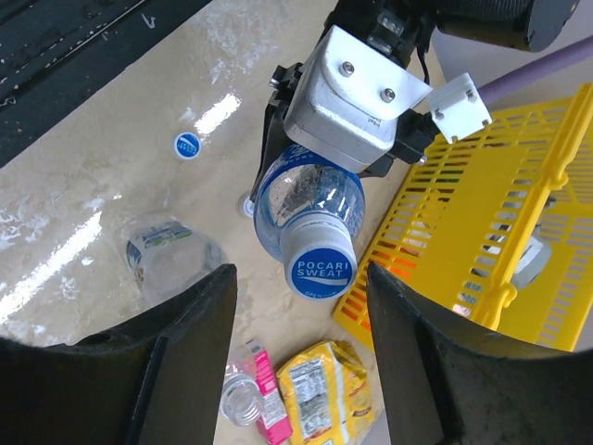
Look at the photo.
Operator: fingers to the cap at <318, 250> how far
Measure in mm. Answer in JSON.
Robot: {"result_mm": 14}
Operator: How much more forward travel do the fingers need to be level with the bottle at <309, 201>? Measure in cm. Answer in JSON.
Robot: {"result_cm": 3.4}
